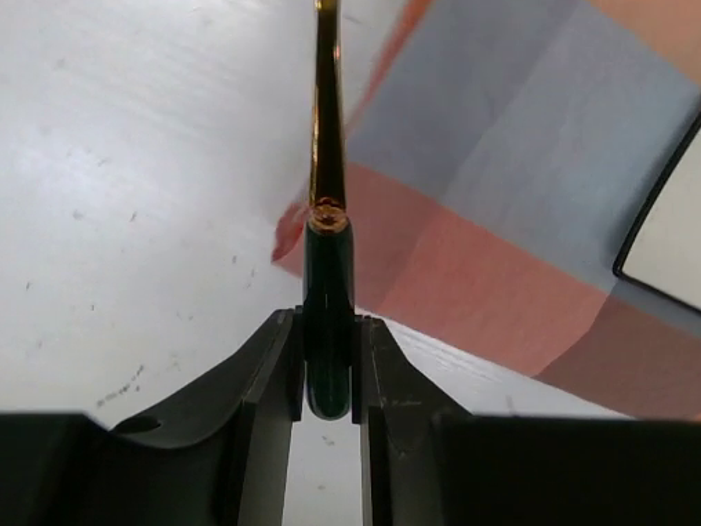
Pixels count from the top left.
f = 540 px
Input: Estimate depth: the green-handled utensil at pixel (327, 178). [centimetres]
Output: 11.2 cm
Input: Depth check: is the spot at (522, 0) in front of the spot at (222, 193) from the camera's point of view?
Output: yes
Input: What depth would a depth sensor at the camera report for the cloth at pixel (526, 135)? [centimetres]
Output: 24.2 cm
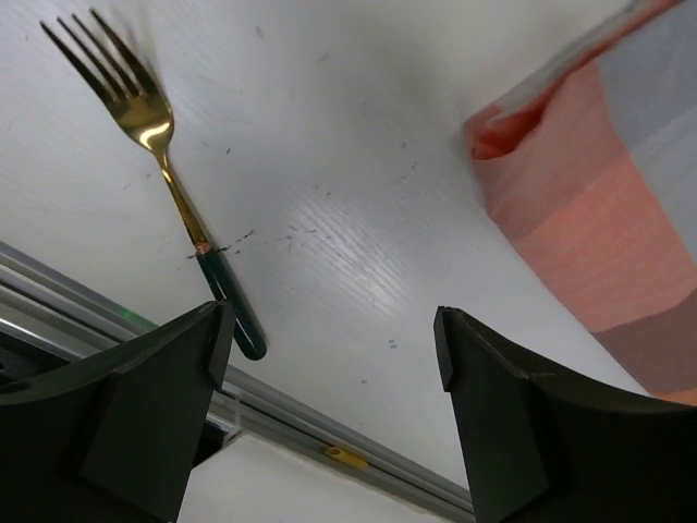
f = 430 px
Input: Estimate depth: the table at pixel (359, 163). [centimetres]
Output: 20.0 cm
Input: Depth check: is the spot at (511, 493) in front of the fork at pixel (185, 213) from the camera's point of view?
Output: yes
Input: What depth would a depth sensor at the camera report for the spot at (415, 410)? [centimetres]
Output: 32.2 cm
